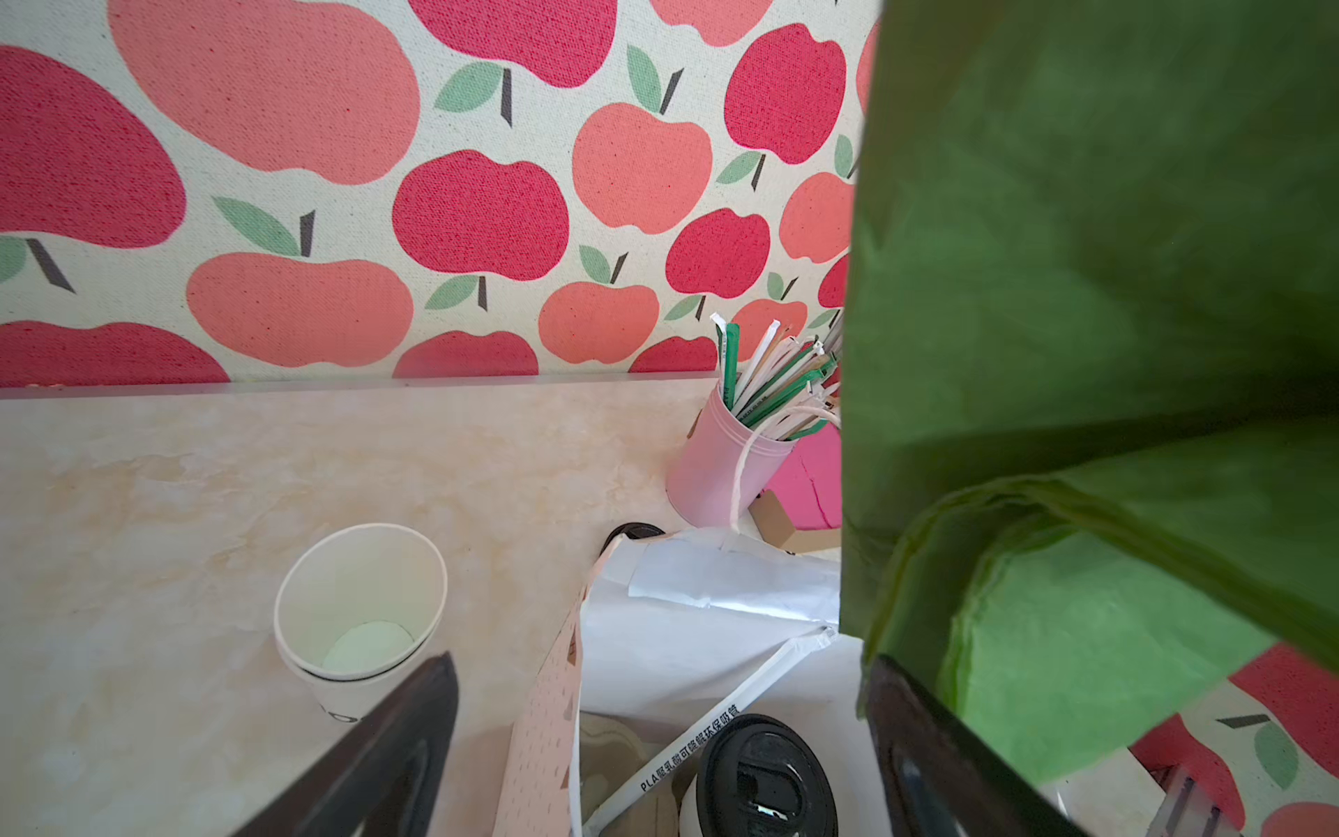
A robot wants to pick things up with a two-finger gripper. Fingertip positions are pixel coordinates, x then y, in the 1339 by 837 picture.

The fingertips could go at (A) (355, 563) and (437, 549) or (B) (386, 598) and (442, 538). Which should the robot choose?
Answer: B

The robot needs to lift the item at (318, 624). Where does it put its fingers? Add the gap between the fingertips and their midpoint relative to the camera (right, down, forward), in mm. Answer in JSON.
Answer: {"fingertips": [[269, 688], [448, 647]], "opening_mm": 90, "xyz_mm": [-176, 144, 280]}

